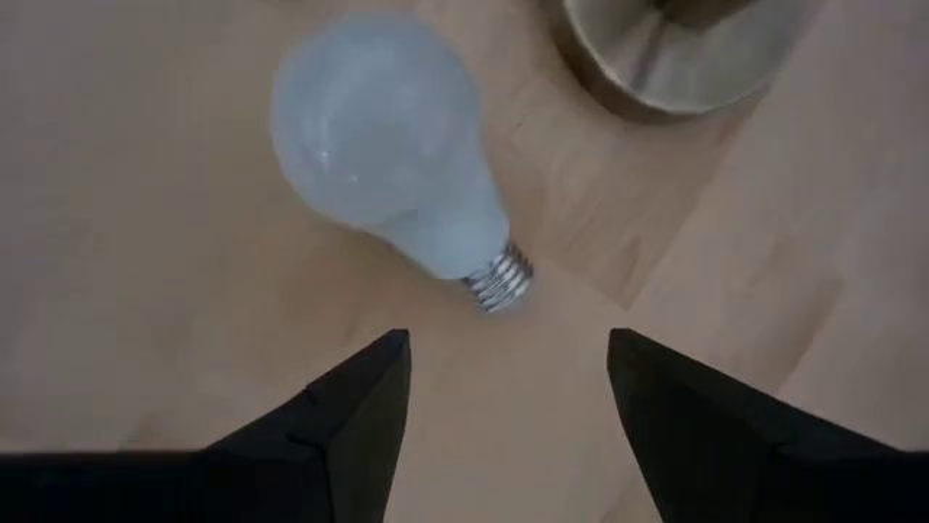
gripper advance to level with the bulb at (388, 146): 2.1 cm
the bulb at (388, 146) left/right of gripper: left
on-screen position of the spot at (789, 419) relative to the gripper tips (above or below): below
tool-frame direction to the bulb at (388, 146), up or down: up
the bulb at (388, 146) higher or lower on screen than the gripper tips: higher
